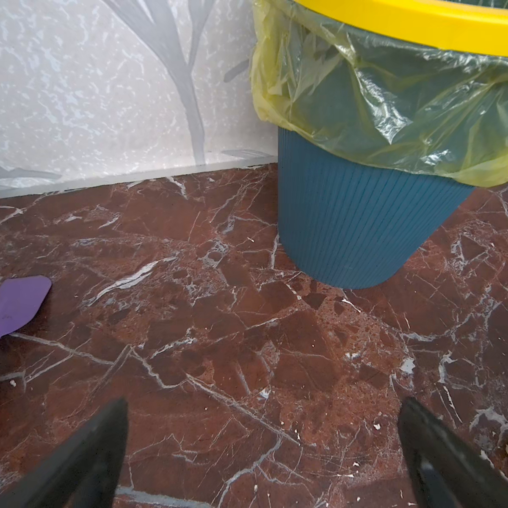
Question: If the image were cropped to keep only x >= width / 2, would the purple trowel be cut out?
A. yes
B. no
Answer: A

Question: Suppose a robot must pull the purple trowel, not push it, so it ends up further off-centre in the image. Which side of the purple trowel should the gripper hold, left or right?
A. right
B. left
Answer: B

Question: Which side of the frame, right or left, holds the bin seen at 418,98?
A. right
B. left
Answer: A

